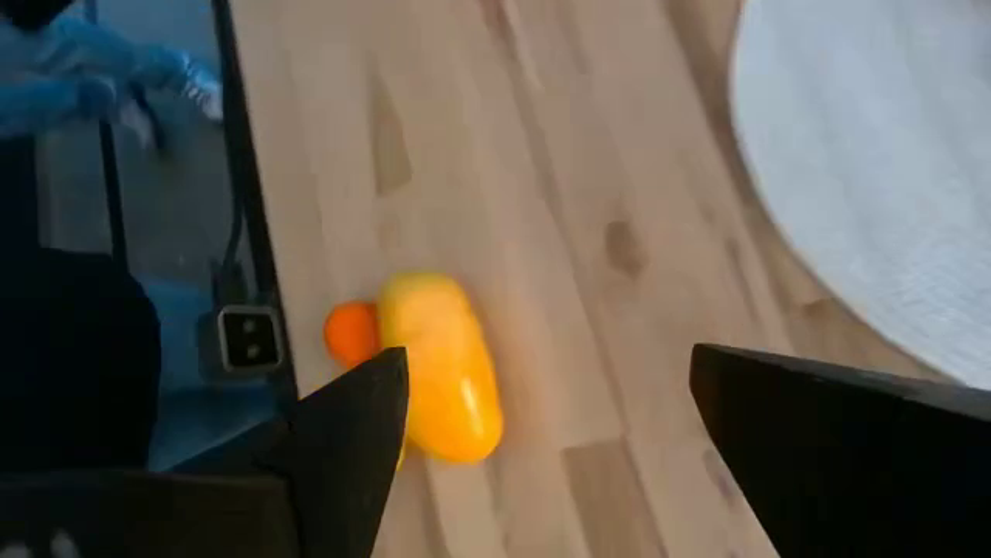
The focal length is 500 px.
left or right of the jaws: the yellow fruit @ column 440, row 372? left
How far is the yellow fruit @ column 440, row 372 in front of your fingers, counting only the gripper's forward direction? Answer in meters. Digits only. 0.136
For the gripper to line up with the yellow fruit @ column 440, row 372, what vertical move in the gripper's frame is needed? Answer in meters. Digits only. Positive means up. -0.084
